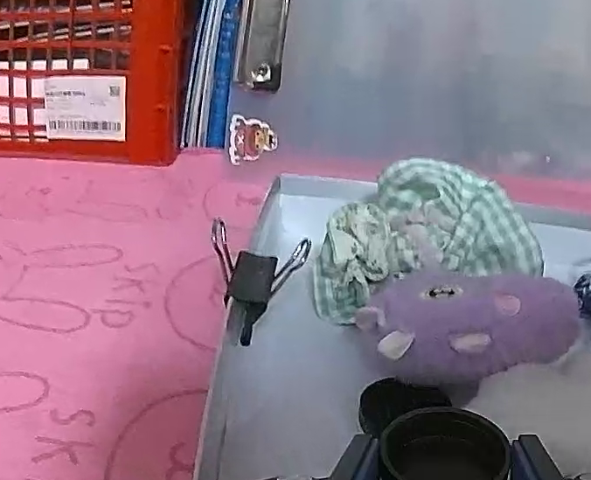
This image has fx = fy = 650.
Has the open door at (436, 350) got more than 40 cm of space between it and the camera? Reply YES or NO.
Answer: I don't see an open door.
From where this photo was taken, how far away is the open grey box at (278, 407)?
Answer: 21.7 cm
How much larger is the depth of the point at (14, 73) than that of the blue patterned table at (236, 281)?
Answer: I don't see a blue patterned table.
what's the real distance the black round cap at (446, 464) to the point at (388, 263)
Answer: 12.8 cm
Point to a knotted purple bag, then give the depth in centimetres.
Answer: There isn't a knotted purple bag in this view.
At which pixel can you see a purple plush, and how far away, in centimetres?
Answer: (470, 324), 20.4 cm
